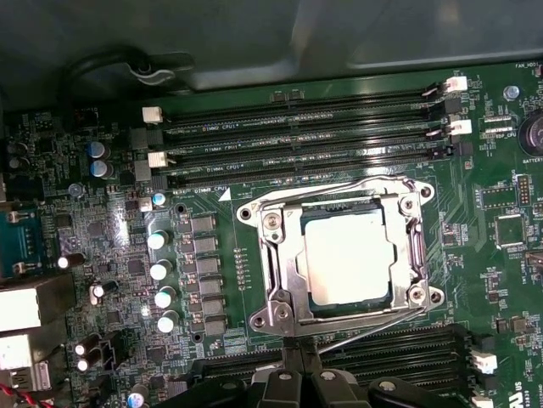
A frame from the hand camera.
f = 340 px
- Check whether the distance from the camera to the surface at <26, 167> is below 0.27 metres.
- Yes
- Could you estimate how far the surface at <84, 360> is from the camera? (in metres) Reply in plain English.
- The surface at <84, 360> lies at roughly 0.156 metres from the camera.
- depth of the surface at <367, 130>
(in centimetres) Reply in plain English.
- From where the picture was taken, the surface at <367, 130> is about 17.0 centimetres away.
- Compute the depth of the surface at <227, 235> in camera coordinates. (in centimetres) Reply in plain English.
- The surface at <227, 235> has a depth from the camera of 17.0 centimetres.
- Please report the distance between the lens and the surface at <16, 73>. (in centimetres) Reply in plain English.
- Measured from the camera, the surface at <16, 73> is 12.9 centimetres away.
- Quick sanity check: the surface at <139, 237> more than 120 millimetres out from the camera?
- Yes
